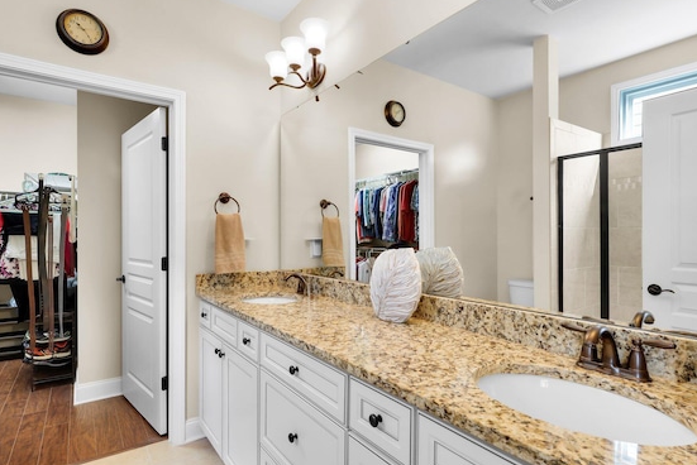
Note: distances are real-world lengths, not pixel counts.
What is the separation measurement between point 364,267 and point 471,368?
1.05 m

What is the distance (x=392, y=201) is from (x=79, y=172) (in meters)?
2.39

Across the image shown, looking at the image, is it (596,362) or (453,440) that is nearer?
(453,440)

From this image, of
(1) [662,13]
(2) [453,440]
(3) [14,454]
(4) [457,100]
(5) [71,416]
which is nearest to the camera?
(2) [453,440]

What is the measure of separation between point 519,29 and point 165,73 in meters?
1.86

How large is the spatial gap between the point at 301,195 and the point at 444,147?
1.13 m

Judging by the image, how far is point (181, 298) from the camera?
2255mm

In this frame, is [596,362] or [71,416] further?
[71,416]

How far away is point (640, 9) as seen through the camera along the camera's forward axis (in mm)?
1038

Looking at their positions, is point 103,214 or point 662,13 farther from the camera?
point 103,214

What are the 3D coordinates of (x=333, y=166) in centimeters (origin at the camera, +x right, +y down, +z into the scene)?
(-9, -39, 226)

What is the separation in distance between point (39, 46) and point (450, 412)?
2.37 metres

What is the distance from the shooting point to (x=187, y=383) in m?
2.29

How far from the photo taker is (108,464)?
2026 mm

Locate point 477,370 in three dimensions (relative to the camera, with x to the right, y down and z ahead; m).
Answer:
(0.33, 0.36, 1.01)

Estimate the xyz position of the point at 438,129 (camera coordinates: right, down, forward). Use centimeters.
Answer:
(37, -43, 162)

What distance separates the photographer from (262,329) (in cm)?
155

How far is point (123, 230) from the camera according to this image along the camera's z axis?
2789mm

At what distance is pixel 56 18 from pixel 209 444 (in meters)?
2.42

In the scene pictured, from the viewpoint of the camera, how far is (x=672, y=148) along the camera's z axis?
93 cm

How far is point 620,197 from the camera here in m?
1.04

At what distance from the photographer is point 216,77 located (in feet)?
7.83

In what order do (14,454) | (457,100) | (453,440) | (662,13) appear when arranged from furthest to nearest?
(14,454), (457,100), (662,13), (453,440)
